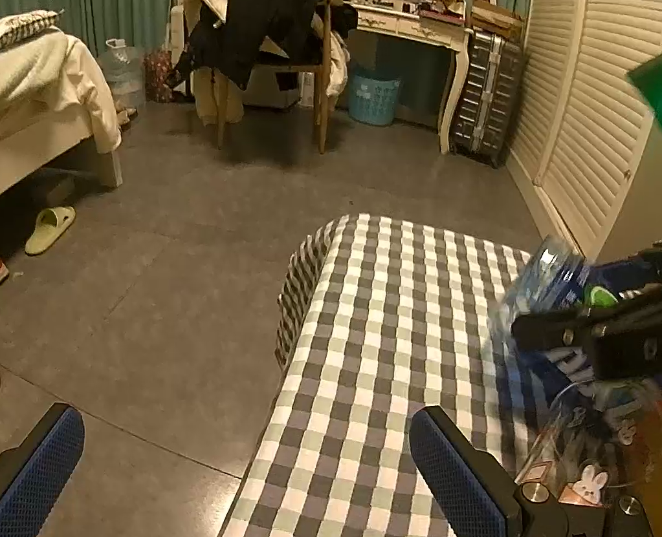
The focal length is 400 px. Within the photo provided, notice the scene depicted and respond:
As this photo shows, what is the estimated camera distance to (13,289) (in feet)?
2.681

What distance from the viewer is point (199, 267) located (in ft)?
3.356

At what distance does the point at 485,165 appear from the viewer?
204.0 centimetres

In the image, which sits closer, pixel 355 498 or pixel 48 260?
pixel 355 498

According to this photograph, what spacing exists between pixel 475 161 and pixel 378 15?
2.993ft

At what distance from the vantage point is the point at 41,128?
33.02 inches

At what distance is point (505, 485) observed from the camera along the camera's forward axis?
0.238 ft

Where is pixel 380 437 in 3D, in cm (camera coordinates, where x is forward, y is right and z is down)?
(17.3, 2.6, 7.8)

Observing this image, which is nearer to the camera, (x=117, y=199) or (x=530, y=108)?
(x=117, y=199)

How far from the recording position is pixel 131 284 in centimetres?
92.4

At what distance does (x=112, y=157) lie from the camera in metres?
1.207

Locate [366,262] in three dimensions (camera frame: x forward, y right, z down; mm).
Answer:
(279, 25, -5)

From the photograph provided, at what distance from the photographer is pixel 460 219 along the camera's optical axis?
1504 millimetres

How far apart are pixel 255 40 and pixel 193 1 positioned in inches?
17.16

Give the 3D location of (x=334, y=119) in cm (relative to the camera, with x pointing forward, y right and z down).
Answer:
(219.4, 5.0, -85.8)

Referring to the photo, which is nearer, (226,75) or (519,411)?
(519,411)

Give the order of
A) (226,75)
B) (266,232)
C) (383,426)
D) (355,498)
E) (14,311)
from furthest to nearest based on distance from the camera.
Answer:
(226,75) → (266,232) → (14,311) → (383,426) → (355,498)

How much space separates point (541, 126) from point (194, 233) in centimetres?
164.9

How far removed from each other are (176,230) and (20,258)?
19.64 inches

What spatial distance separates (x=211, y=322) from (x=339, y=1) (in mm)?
1352

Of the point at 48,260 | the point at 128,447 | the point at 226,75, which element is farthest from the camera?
the point at 226,75

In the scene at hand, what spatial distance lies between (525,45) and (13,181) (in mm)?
2516

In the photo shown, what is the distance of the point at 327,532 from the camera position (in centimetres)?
13.4
